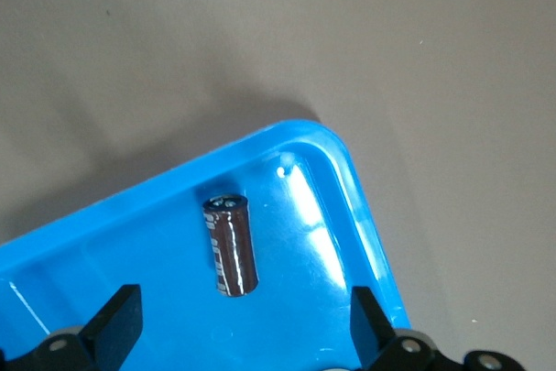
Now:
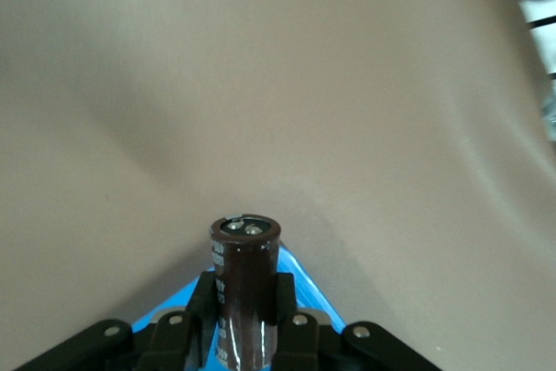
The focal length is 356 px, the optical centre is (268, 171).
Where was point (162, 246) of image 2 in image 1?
[170, 106]
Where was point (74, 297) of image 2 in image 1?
[37, 148]
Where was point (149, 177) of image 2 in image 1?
out of view
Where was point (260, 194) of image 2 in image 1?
[316, 66]
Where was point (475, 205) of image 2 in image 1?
out of view
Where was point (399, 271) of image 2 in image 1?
[458, 215]
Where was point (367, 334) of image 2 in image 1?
on the gripper
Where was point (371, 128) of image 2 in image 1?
[481, 12]
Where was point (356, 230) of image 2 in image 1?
[423, 148]
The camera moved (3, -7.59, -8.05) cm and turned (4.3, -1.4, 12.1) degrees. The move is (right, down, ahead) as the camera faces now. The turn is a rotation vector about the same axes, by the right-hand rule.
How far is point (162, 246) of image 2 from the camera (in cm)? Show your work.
In image 1: (170, 106)
Lens distortion: small
With the camera's turn undone = (170, 106) rotated by (-4.3, 1.4, -12.1) degrees = (172, 154)
Disparity in y = 154 - 246 = -92 px
Pixels from centre = 154 - 171 = -17 px
Depth = (focal length · move down - pixels from centre · move ahead) / disparity = (356 · (-7.59) - (-17) · (-8.05)) / (-92) = (-2702.04 - 136.85) / (-92) = -2838.89 / (-92) = 30.9 cm
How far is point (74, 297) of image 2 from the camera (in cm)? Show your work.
In image 1: (37, 148)
Lens distortion: small
With the camera's turn undone = (37, 148) rotated by (-4.3, 1.4, -12.1) degrees = (52, 222)
Disparity in y = 222 - 297 = -75 px
Pixels from centre = 222 - 171 = 51 px
Depth = (focal length · move down - pixels from centre · move ahead) / disparity = (356 · (-7.59) - 51 · (-8.05)) / (-75) = (-2702.04 - (-410.55)) / (-75) = -2291.49 / (-75) = 30.6 cm
